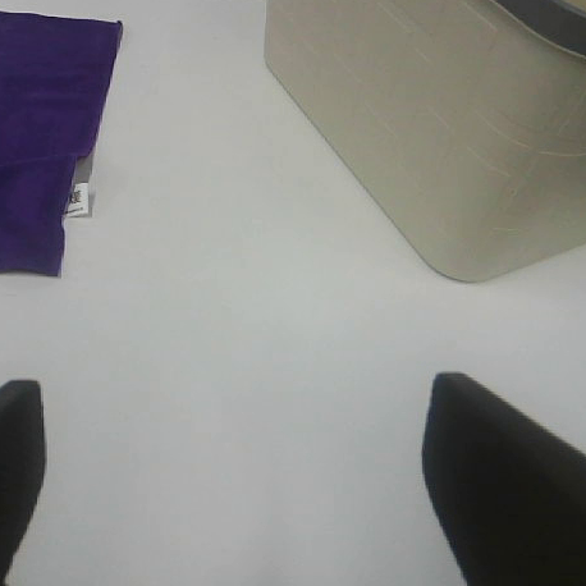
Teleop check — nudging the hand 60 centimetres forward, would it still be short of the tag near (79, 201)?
No.

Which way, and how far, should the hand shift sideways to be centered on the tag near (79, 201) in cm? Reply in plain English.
For the fingers to line up with the tag near (79, 201), the hand should shift 10.4 centimetres left.

